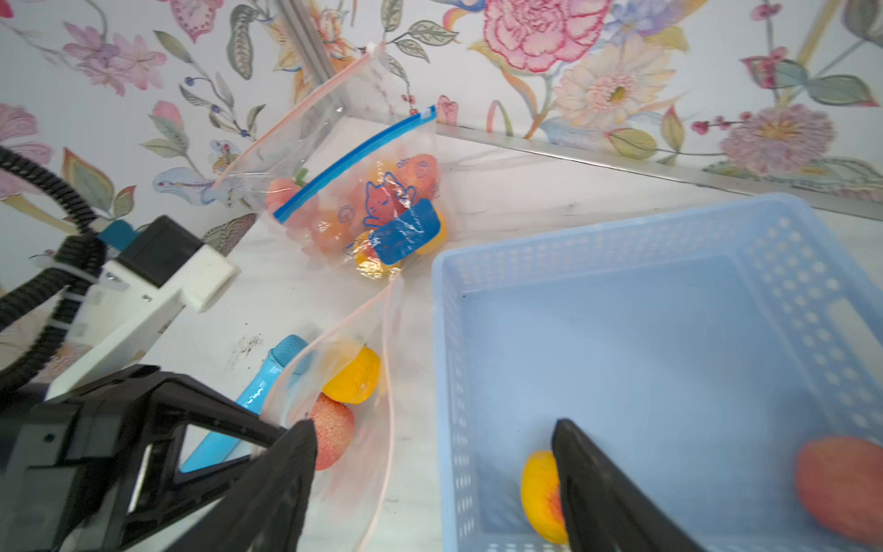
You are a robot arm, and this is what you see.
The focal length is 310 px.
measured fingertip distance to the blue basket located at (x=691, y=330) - 14 inches
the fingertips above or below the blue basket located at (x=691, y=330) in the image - below
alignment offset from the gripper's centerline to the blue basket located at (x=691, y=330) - 10 inches to the right and 4 inches down
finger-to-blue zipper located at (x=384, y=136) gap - 14 inches
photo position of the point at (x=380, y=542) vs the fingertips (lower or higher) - lower
